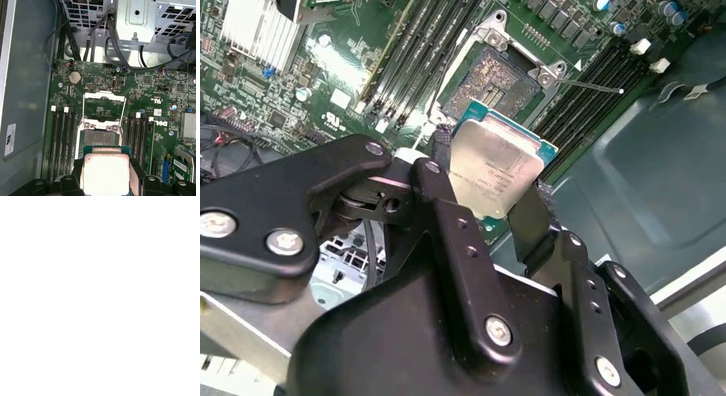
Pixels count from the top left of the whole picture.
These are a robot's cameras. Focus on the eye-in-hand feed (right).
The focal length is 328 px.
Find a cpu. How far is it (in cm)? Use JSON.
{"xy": [494, 169], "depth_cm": 14.6}
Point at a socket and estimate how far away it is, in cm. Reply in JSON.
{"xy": [494, 78], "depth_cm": 24.0}
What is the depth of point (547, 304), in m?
0.087
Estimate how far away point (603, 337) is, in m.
0.076
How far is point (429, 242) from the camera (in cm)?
8.7
